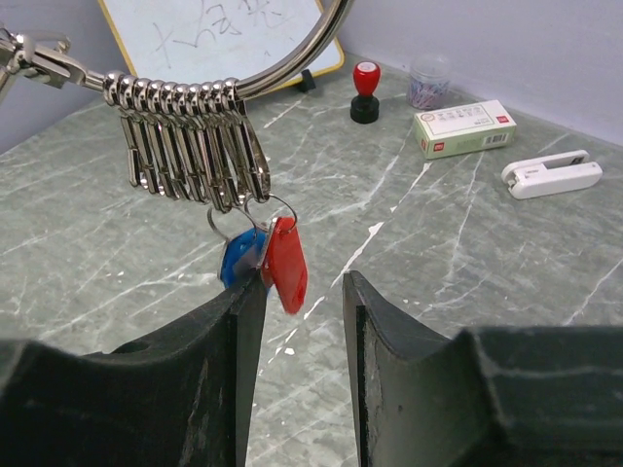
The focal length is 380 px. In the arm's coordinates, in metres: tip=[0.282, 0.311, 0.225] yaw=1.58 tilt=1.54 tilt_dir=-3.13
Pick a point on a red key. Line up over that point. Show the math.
Red key: at (284, 268)
Spot straight below the gripper: (332, 406)
Gap right in the picture ≈ -0.012 m
Gap up in the picture ≈ 0.006 m
Picture right, in the arm's axes = (cos(yaw), sin(yaw)) = (cos(1.58), sin(1.58)) = (-0.009, 1.000)
Picture up, in the arm's axes = (-sin(yaw), cos(yaw)) = (-1.000, -0.009)
Move = gap right · picture right + gap up · picture up = -0.012 · (-0.009, 1.000) + 0.006 · (-1.000, -0.009) = (-0.006, -0.012) m
New position = tip + move = (0.282, 0.311) + (-0.006, -0.012) = (0.276, 0.299) m
Distance to move = √((-0.006)² + (-0.012)²) = 0.013 m
Lined up before moving (within 0.02 m)? 0.013 < 0.02, so yes
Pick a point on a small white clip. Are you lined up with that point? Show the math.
Small white clip: at (561, 172)
Spot straight below the gripper: (332, 406)
Gap right in the picture ≈ 0.263 m
Gap up in the picture ≈ 0.234 m
Picture right, in the arm's axes = (cos(yaw), sin(yaw)) = (cos(1.58), sin(1.58)) = (-0.009, 1.000)
Picture up, in the arm's axes = (-sin(yaw), cos(yaw)) = (-1.000, -0.009)
Move = gap right · picture right + gap up · picture up = 0.263 · (-0.009, 1.000) + 0.234 · (-1.000, -0.009) = (-0.236, 0.261) m
New position = tip + move = (0.282, 0.311) + (-0.236, 0.261) = (0.046, 0.572) m
Distance to move = √((-0.236)² + 0.261²) = 0.352 m
Lined up (within 0.02 m)? 0.352 ≥ 0.02, so no
